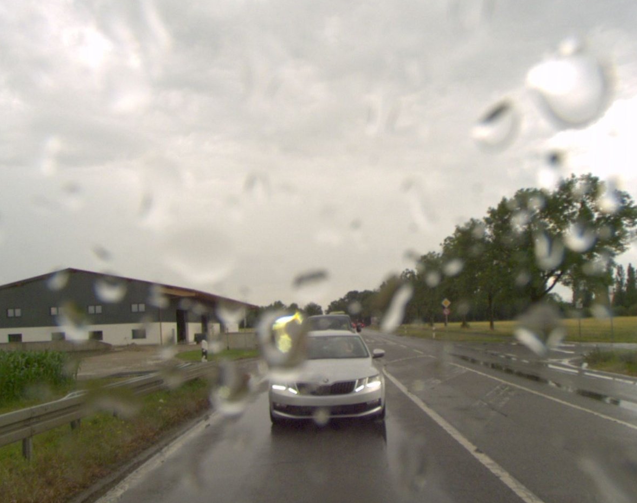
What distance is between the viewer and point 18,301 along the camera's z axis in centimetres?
6631

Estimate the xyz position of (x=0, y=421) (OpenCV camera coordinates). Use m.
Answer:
(-8.16, 4.40, 12.38)

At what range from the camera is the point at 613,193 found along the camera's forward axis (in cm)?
3772

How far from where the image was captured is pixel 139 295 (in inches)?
2598

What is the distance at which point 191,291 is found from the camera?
65.8 m

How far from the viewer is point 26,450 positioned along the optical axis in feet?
16.3

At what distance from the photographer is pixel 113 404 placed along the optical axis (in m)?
7.09

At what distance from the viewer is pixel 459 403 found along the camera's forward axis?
9.21m

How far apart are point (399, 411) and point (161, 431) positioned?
162 inches

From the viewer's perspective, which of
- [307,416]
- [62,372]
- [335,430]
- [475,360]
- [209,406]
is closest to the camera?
[307,416]

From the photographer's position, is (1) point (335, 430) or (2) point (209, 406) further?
(2) point (209, 406)

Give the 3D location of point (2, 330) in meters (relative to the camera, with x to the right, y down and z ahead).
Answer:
(-41.80, 10.69, 65.77)

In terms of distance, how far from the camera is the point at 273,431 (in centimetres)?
719

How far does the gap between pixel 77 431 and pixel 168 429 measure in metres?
1.31

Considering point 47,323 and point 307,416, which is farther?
point 47,323

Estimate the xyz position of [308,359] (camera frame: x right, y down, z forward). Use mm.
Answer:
(-170, 1987, 8818)

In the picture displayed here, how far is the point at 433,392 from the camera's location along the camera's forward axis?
10.8 metres

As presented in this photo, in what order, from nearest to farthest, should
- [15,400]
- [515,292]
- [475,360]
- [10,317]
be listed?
1. [15,400]
2. [475,360]
3. [515,292]
4. [10,317]

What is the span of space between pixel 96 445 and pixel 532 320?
41667 millimetres

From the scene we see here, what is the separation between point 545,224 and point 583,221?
10.9ft

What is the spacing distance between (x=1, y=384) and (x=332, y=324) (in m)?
11.3

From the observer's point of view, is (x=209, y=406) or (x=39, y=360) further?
(x=39, y=360)

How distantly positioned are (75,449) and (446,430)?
518 centimetres
